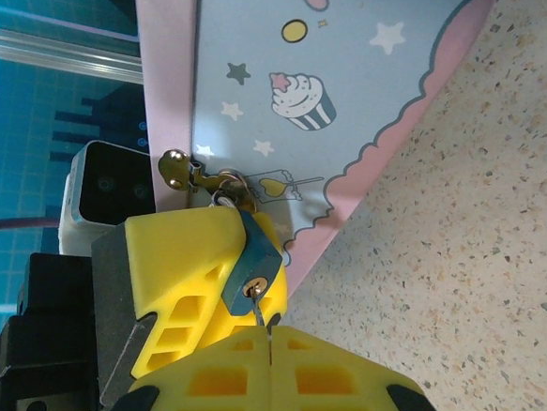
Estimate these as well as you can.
sensor-to-key at pixel (260, 318) distance (centimeters)	12.2
extra depth of pixel (493, 27) over the padlock at pixel (248, 260) (centimeters)	5.0
the pale-blue cartoon-printed tin box at pixel (321, 84) distance from lens (centimeters)	8.6
farther object (pixel (424, 40) | pixel (503, 61))	pixel (503, 61)
camera range to pixel (291, 366) (centimeters)	7.1
depth at pixel (392, 53) (centimeters)	7.5
nearest to cam (pixel (48, 295)|pixel (199, 12))	pixel (199, 12)
dist the padlock at pixel (248, 260) to pixel (199, 12) (centimeters)	6.5
